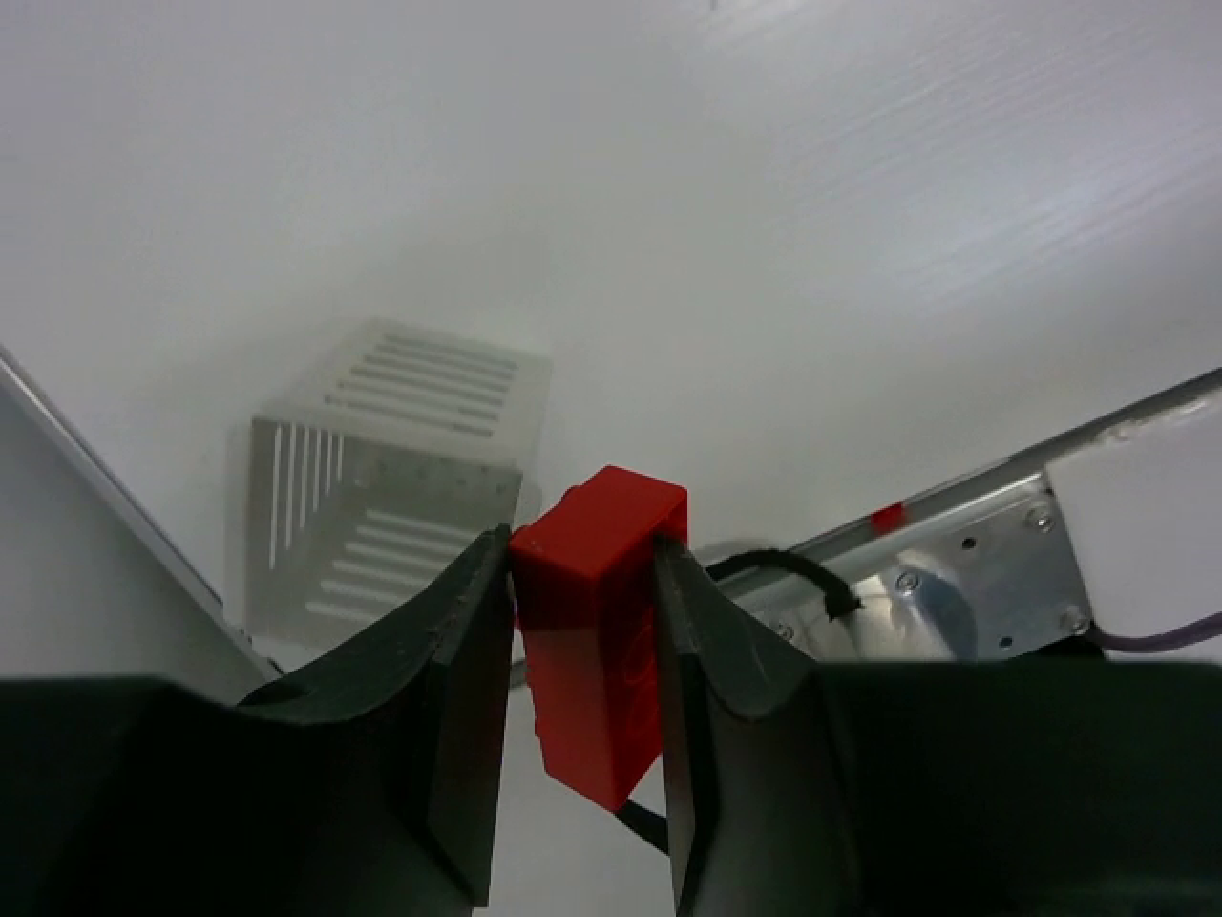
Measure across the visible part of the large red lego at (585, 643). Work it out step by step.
Real size ≈ 7.0 cm
Edge pixels: (568, 784), (607, 469)
Apparent size = √((607 − 568)² + (784 − 469)²) = 317 px
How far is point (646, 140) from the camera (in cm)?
26.6
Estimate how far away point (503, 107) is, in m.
0.261
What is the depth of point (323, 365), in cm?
23.9
